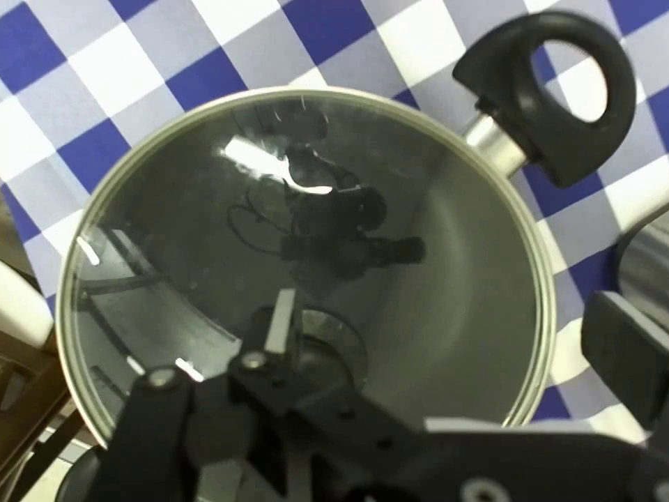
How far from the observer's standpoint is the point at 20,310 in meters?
0.729

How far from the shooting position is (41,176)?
348 millimetres

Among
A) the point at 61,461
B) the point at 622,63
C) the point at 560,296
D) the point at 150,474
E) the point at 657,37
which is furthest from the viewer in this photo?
the point at 61,461

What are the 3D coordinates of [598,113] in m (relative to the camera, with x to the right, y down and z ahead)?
(0.170, -0.089, 0.326)

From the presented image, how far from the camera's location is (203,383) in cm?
11.4

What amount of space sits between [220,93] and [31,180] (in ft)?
0.468

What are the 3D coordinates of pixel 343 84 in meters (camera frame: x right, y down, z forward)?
(0.006, -0.107, 0.328)

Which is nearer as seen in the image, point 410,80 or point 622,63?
point 622,63

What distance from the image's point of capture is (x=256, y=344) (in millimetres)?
127

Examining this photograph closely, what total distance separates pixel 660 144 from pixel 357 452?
341 millimetres

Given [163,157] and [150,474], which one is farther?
[163,157]

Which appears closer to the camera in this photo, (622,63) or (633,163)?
(622,63)

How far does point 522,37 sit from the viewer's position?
213mm

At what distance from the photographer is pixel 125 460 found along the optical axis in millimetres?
87

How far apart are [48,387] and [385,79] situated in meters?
0.597

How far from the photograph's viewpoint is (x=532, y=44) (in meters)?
0.214

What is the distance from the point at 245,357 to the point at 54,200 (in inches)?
11.70

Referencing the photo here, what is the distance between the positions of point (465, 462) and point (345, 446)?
0.063ft

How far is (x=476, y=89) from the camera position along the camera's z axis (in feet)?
0.733

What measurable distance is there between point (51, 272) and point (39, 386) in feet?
1.219

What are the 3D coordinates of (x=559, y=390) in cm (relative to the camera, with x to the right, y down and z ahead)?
(17.1, 10.6, 38.6)

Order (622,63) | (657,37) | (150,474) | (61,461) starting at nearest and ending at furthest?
(150,474), (622,63), (657,37), (61,461)

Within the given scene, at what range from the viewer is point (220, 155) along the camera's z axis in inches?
8.89
